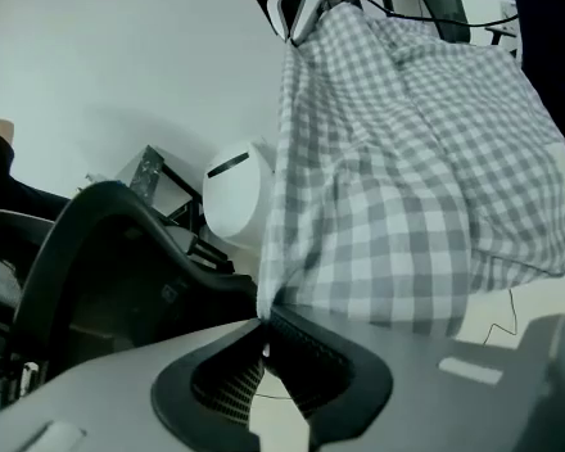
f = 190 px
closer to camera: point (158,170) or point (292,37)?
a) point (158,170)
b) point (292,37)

b

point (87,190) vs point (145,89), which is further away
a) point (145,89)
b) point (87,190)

a

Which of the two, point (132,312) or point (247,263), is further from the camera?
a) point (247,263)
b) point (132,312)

a

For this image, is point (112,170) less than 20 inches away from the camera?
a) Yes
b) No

b

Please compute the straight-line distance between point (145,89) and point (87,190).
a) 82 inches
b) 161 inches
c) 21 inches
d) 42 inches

d

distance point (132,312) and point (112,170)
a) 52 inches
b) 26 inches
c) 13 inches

a

